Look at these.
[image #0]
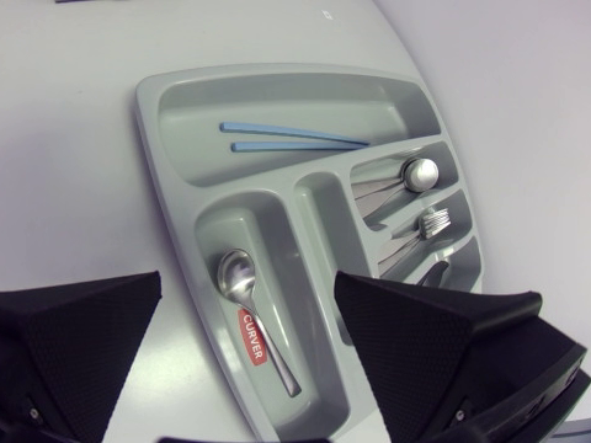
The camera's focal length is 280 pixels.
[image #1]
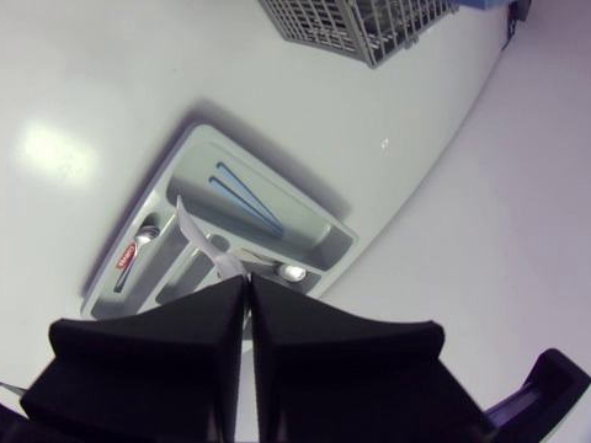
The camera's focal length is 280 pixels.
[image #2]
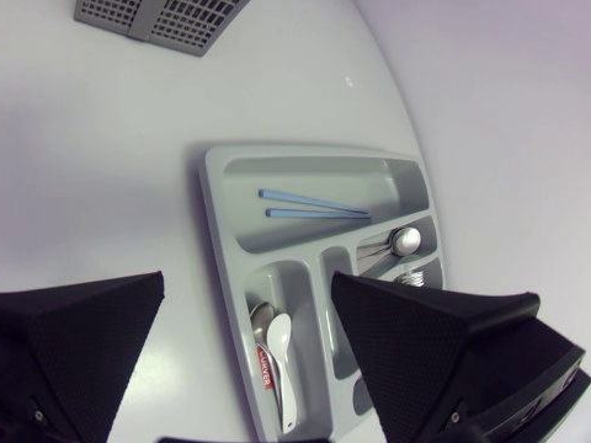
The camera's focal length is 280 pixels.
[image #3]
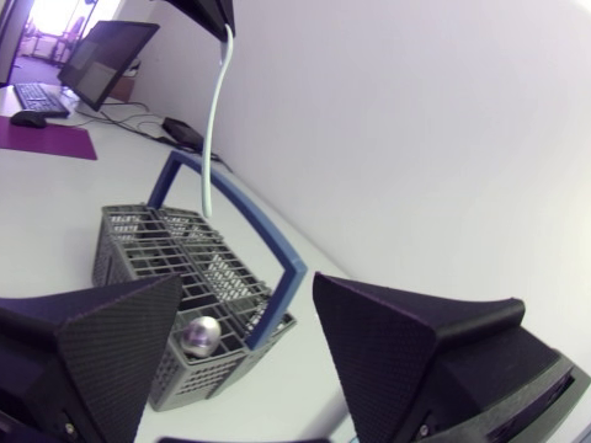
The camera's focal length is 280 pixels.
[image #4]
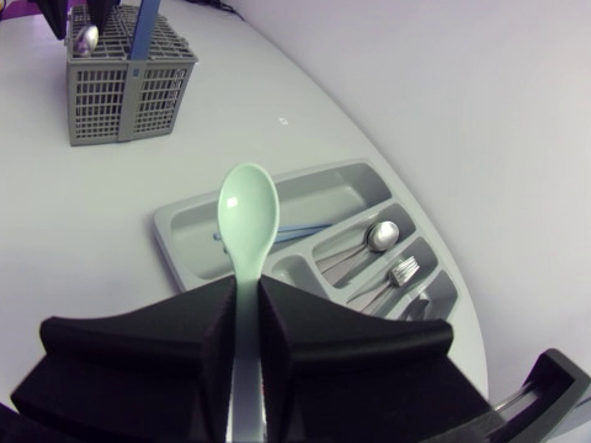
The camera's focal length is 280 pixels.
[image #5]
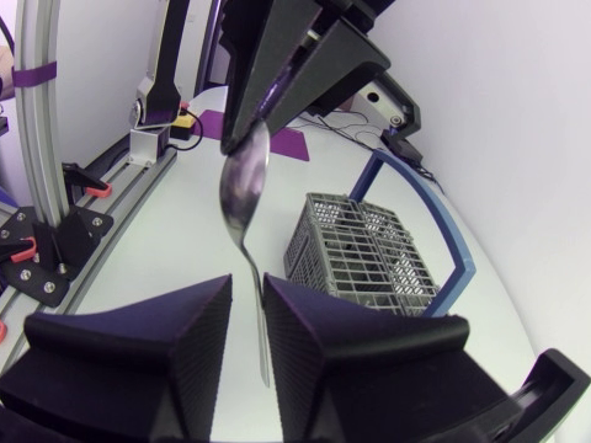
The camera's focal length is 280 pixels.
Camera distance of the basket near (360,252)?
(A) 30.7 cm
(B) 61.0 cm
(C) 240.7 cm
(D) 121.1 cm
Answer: (A)
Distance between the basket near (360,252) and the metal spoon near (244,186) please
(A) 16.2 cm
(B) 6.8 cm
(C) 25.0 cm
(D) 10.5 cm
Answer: (C)
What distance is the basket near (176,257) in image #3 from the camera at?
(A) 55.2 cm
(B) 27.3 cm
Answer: (B)
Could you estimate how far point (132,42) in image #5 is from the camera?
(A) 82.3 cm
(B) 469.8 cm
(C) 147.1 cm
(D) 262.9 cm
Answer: (C)
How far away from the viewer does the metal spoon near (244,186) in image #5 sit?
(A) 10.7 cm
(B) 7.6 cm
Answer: (B)
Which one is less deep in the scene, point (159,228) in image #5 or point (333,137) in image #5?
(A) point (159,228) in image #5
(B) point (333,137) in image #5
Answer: (A)
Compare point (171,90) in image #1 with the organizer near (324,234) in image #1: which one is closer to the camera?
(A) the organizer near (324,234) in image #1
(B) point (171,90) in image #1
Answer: (B)
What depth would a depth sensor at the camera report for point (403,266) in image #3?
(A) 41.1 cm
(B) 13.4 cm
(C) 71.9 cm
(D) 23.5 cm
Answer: (C)
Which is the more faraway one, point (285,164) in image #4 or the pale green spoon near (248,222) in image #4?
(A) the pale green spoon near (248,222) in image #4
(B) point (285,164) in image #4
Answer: (B)
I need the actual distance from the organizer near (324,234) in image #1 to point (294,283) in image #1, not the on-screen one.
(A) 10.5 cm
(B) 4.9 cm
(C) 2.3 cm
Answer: (A)
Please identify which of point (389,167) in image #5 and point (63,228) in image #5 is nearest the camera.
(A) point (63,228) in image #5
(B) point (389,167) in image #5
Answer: (A)
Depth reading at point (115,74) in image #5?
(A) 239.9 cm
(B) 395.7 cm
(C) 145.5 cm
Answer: (C)
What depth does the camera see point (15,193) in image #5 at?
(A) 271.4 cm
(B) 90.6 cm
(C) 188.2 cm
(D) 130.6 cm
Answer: (B)
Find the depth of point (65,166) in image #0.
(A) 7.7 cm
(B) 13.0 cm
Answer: (B)
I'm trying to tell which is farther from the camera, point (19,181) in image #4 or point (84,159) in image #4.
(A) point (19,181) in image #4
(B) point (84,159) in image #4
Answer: (B)
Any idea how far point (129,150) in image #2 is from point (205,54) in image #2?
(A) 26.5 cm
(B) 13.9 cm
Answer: (B)
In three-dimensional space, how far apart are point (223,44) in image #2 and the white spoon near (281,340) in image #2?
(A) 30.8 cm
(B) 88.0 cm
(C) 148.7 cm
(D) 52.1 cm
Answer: (A)
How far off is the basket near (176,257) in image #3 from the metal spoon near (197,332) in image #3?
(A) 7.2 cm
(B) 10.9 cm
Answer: (B)
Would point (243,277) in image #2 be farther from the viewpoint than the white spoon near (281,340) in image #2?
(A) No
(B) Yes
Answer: (A)
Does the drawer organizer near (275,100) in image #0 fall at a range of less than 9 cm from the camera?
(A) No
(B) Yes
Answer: (A)
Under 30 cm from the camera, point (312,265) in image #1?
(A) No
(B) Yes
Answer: (A)
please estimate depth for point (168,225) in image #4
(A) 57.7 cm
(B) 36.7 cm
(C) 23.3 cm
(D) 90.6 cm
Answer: (C)
